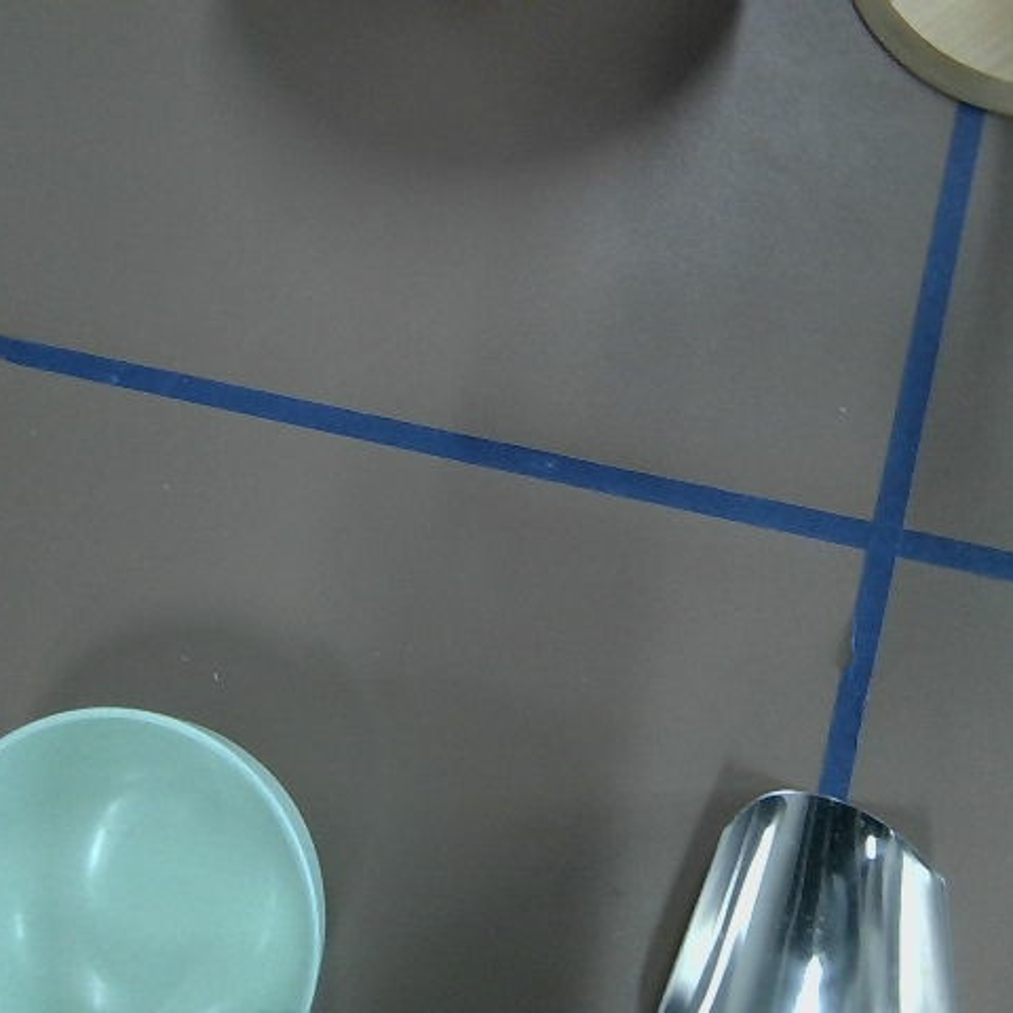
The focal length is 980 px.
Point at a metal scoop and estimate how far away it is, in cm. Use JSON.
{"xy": [822, 908], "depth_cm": 30.5}
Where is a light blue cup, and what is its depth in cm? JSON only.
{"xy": [115, 864], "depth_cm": 34.8}
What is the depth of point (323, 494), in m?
0.359
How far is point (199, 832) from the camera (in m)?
0.347
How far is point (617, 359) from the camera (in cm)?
35.1
